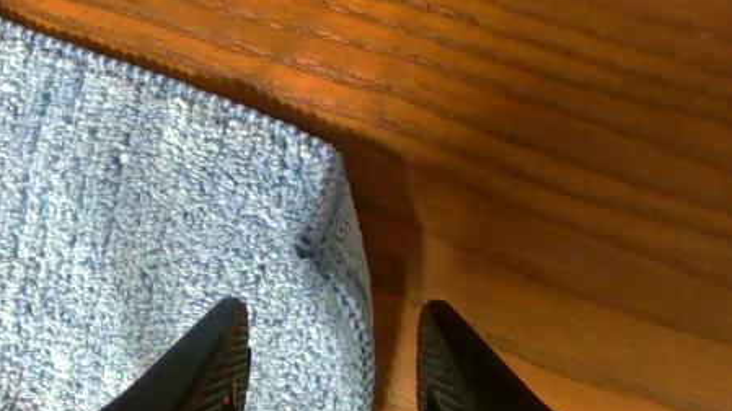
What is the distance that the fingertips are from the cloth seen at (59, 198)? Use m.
0.074 metres, roughly.

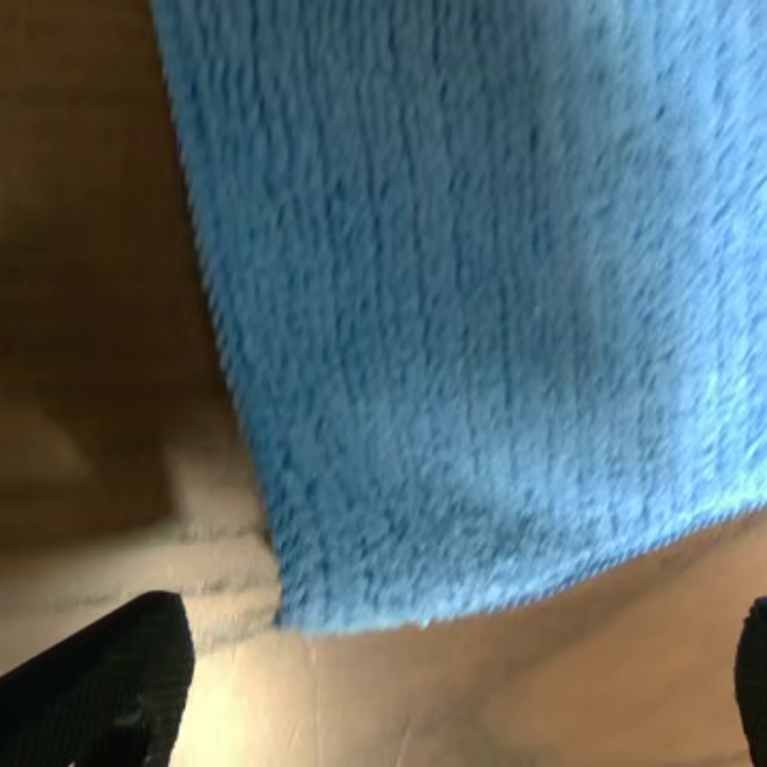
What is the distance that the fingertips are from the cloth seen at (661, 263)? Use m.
0.083 metres, roughly.

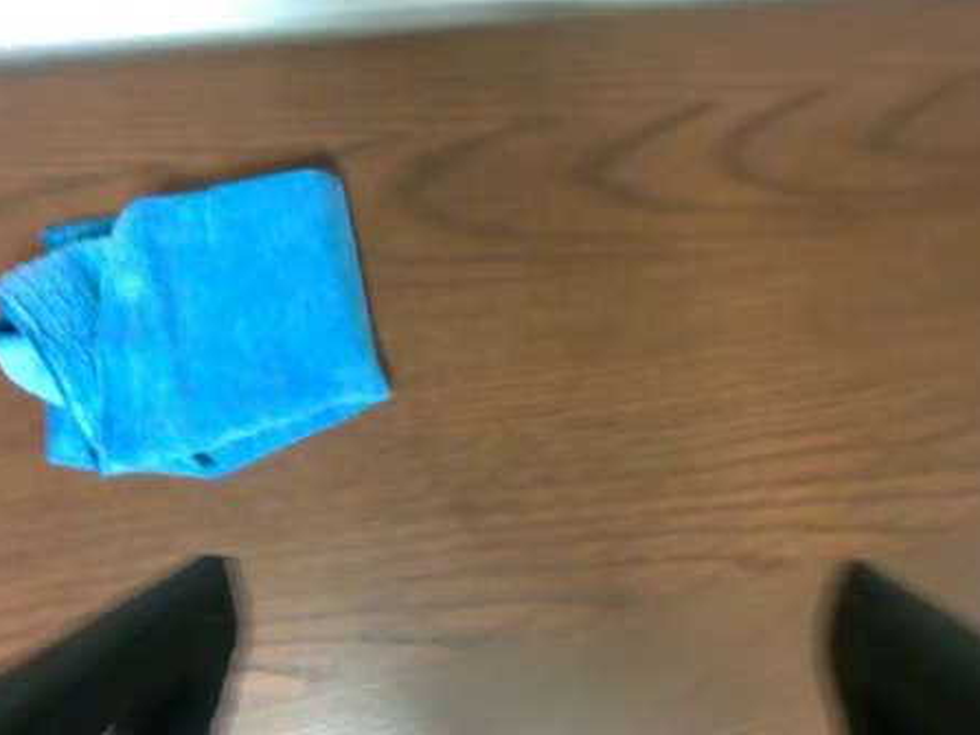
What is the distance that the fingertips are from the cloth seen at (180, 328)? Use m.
0.308 metres, roughly.

